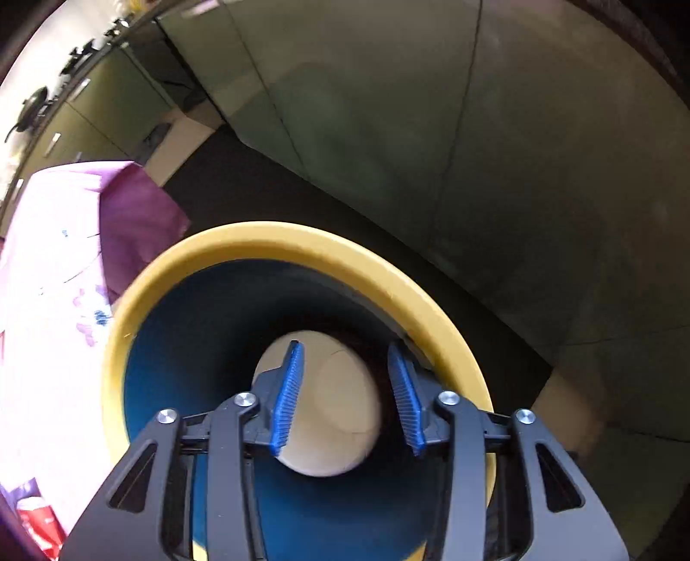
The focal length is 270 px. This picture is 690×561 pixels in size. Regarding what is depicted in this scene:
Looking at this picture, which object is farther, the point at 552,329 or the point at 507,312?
the point at 507,312

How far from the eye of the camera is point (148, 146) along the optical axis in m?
1.083

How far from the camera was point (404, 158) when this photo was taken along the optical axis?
0.346m

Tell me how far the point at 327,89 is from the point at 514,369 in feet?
2.386

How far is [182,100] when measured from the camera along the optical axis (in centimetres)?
82.6

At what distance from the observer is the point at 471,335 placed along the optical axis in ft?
1.987

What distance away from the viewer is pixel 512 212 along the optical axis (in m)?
0.269

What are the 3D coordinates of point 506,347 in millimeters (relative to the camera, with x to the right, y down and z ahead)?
(419, 159, 574)

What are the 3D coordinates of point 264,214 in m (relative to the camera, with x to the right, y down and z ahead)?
(-0.250, -0.224, 0.803)

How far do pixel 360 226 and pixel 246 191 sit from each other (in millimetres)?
437

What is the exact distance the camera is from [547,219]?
0.739 feet

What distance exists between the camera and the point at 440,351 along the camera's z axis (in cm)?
8.0

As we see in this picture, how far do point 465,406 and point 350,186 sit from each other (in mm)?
581

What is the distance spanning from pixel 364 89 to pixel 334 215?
0.484 metres

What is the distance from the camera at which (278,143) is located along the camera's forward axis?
64.5cm

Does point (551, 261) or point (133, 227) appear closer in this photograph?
point (551, 261)

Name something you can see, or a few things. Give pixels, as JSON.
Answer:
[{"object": "noodle cup", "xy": [340, 414]}]
